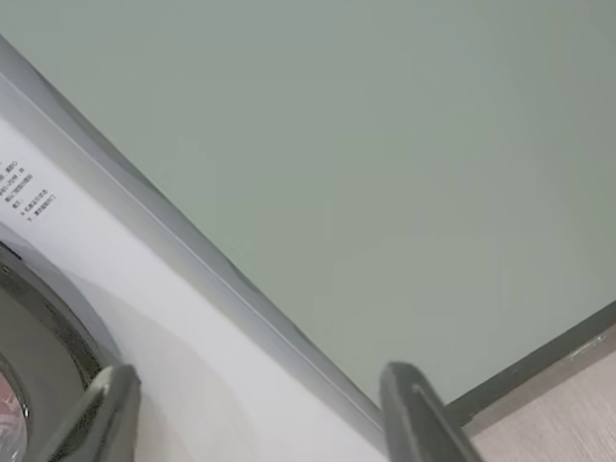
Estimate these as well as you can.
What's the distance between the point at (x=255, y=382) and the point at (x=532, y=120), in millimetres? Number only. 318
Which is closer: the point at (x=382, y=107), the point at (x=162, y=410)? point at (x=382, y=107)
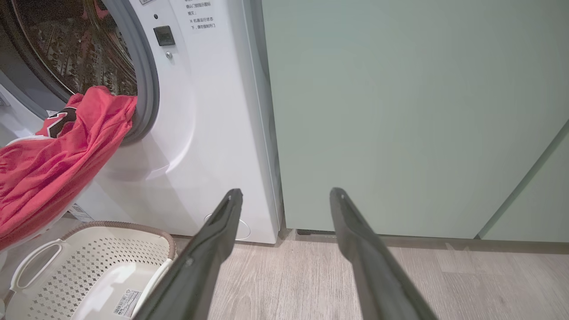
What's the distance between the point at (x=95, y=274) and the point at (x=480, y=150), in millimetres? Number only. 870
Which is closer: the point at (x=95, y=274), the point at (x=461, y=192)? point at (x=461, y=192)
